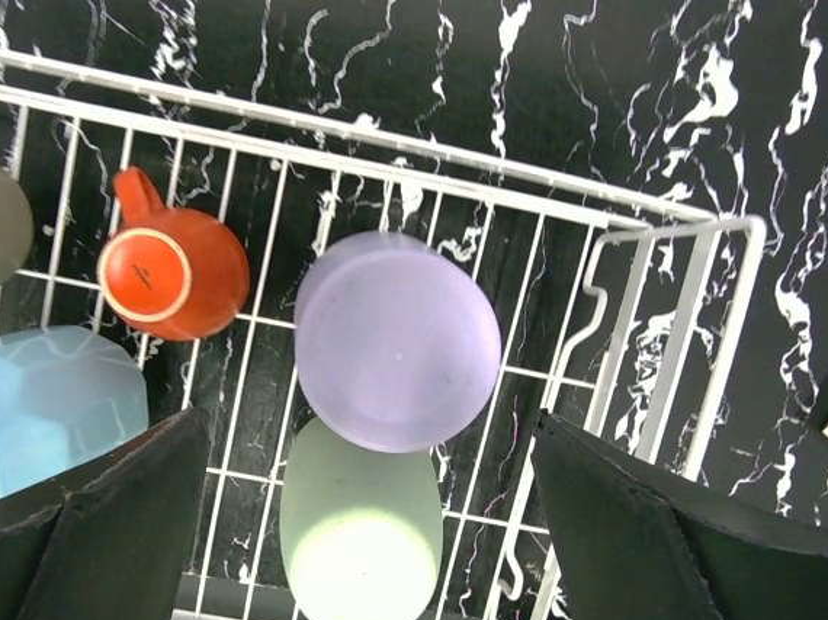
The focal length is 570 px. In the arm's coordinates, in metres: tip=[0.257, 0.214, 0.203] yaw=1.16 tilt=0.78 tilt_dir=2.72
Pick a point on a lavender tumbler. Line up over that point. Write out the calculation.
Lavender tumbler: at (398, 333)
Going straight down, the gripper lands at: (366, 416)
Gap right in the picture ≈ 0.010 m
Gap up in the picture ≈ 0.024 m
Picture right, in the arm's axes = (cos(yaw), sin(yaw)) = (cos(1.16), sin(1.16)) = (0.399, 0.917)
Picture up, in the arm's axes = (-sin(yaw), cos(yaw)) = (-0.917, 0.399)
Move = gap right · picture right + gap up · picture up = 0.010 · (0.399, 0.917) + 0.024 · (-0.917, 0.399) = (-0.018, 0.019) m
New position = tip + move = (0.257, 0.214) + (-0.018, 0.019) = (0.239, 0.233) m
Distance to move = √((-0.018)² + 0.019²) = 0.026 m
Lined up before moving (within 0.02 m)? 0.026 ≥ 0.02, so no
